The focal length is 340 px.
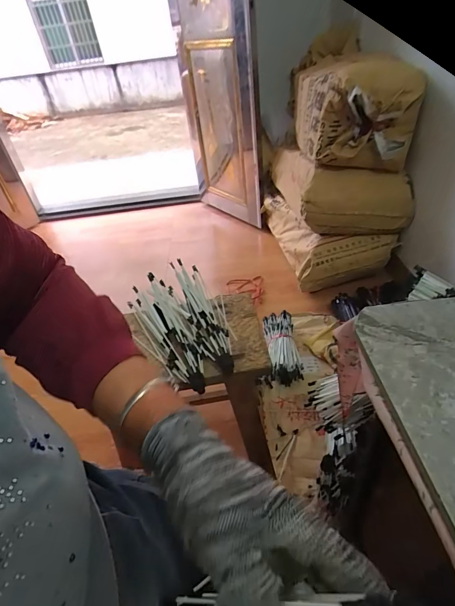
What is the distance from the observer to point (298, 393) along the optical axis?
1.187 metres

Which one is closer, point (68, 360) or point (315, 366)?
point (68, 360)

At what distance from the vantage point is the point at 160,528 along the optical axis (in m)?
0.348

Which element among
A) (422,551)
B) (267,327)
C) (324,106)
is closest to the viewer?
(422,551)

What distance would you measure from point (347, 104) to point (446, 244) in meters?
0.859

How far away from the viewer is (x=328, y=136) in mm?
1190

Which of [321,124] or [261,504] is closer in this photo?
[261,504]

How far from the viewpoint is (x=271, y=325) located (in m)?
1.367

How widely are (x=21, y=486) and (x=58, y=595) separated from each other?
0.056 m

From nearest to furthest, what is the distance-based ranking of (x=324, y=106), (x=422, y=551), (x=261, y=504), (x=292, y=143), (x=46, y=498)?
(x=46, y=498)
(x=261, y=504)
(x=422, y=551)
(x=324, y=106)
(x=292, y=143)

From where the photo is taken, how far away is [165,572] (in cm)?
30.7

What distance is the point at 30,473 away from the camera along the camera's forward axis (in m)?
0.154

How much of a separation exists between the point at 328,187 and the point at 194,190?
175.3 cm

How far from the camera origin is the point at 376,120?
3.758ft

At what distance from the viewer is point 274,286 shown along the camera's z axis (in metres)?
1.714

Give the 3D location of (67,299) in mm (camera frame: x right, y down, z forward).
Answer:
(-125, -3, 269)

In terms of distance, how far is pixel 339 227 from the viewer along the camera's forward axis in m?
1.384

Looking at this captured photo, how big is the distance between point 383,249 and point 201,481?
1.496m

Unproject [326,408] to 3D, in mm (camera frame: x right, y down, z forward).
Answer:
(239, 255, 827)

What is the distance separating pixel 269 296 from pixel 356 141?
71.5 cm

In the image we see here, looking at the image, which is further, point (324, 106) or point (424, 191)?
point (424, 191)

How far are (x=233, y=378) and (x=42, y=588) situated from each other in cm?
53.9

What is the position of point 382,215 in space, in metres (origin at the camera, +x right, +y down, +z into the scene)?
(0.609, -0.342, 1.347)
